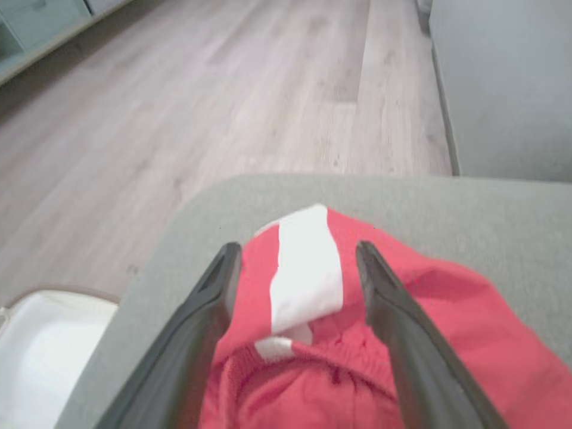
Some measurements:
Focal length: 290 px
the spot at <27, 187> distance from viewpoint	1013 mm
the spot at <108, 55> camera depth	1700 mm
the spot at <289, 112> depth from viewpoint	1083 mm
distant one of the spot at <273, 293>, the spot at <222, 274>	the spot at <273, 293>
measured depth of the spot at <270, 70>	1319 mm
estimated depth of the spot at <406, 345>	64 mm
